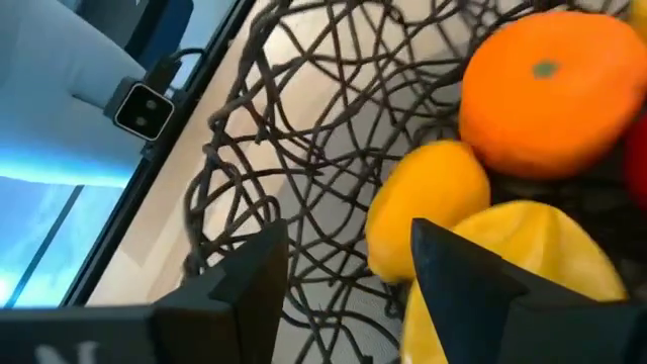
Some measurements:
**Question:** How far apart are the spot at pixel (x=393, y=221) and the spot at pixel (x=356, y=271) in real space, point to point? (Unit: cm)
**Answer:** approximately 6.2 centimeters

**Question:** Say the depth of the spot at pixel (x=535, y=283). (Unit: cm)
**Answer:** approximately 6.1 centimeters

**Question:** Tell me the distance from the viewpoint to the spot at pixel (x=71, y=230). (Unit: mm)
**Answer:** approximately 1715 millimeters

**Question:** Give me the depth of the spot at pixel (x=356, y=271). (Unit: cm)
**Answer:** approximately 19.5 centimeters

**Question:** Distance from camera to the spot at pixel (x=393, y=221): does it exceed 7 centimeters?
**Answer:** yes

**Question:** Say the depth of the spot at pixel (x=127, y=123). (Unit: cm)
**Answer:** approximately 30.0 centimeters

